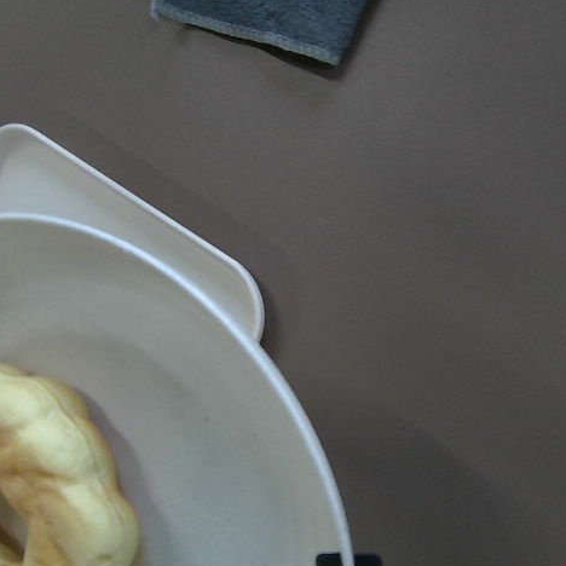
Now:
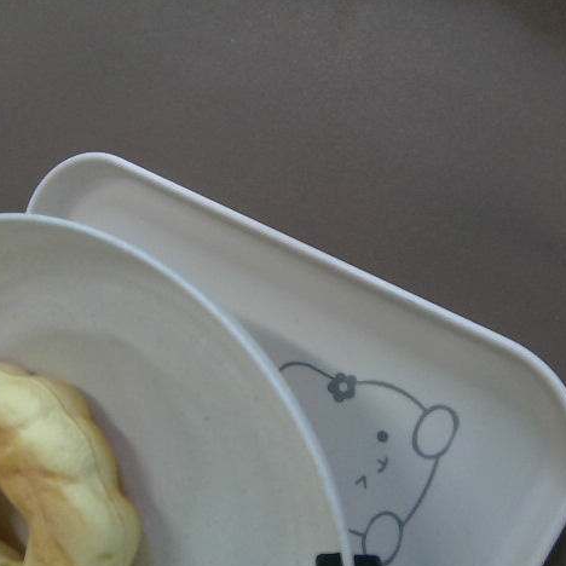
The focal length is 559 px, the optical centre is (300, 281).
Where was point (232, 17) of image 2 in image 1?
[114, 46]
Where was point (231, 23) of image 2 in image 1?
[113, 49]
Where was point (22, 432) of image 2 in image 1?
moved
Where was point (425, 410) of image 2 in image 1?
hidden
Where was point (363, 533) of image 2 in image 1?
hidden
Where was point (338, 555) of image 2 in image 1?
on the gripper
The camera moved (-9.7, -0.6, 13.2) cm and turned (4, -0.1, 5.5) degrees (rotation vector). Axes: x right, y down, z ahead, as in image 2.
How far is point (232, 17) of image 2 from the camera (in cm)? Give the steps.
Match in image 1: (114, 46)
Lens distortion: small
With the camera's turn undone = (114, 46) rotated by (-4, 0.1, -5.5) degrees = (100, 109)
Shift in x = 100 - 232 = -132 px
Pixels from centre = 100 - 300 = -200 px
Depth = (focal length × move right - pixels from centre × move ahead) / shift = (559 × (-9.7) - (-200) × 13.2) / (-132) = (-5422.3 - (-2640)) / (-132) = -2782.3 / (-132) = 21.1 cm
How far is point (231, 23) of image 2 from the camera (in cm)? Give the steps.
Match in image 1: (113, 49)
Lens distortion: small
With the camera's turn undone = (113, 49) rotated by (-4, 0.1, -5.5) degrees = (100, 112)
Shift in x = 100 - 231 = -131 px
Pixels from centre = 100 - 300 = -200 px
Depth = (focal length × move right - pixels from centre × move ahead) / shift = (559 × (-9.7) - (-200) × 13.2) / (-131) = (-5422.3 - (-2640)) / (-131) = -2782.3 / (-131) = 21.2 cm
